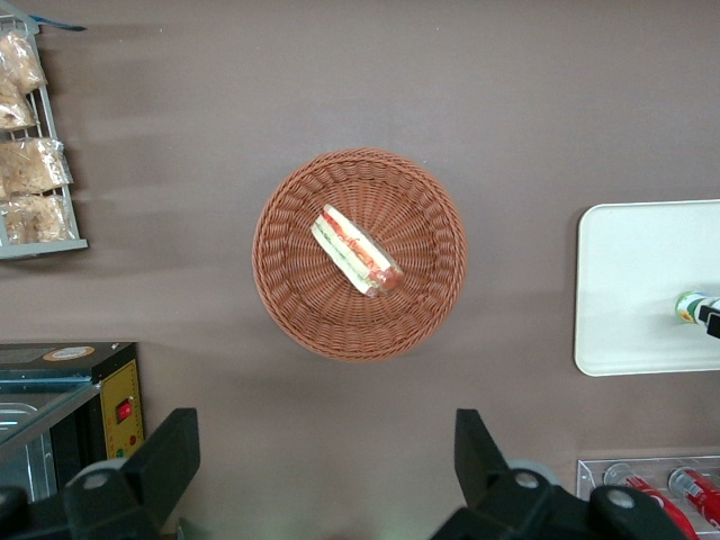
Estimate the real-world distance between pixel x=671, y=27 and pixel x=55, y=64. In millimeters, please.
Approx. 815 millimetres

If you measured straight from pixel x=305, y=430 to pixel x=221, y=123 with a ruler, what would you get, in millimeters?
Approx. 459 millimetres

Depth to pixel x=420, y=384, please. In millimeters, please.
Approx. 653 millimetres

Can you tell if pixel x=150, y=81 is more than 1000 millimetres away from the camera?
No

